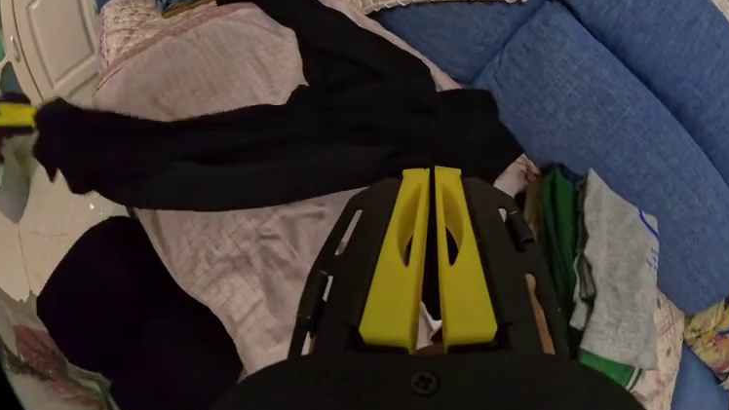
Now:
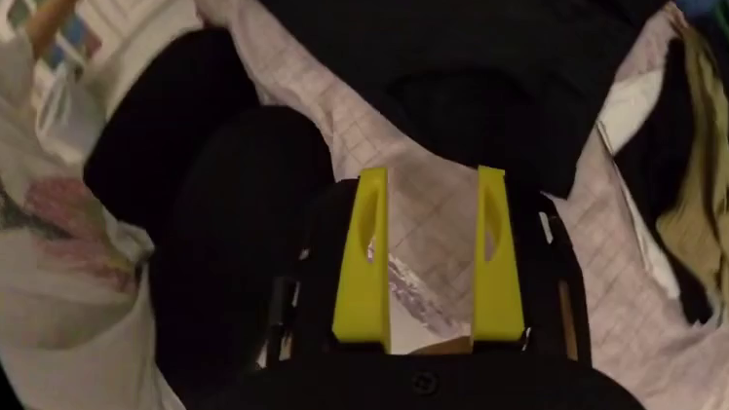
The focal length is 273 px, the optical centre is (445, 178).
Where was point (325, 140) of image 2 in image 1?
[234, 339]
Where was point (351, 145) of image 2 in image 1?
[251, 346]
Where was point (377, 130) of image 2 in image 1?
[266, 338]
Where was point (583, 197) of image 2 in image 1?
hidden
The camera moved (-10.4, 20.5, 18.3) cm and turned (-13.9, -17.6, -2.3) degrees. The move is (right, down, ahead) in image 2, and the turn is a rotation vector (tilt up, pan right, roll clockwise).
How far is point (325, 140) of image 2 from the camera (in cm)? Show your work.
In image 1: (234, 339)
Lens distortion: too large to triangulate
Depth by eye ≈ 29.5 cm
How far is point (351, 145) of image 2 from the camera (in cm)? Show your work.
In image 1: (251, 346)
Lens distortion: too large to triangulate
Depth by eye ≈ 28.8 cm
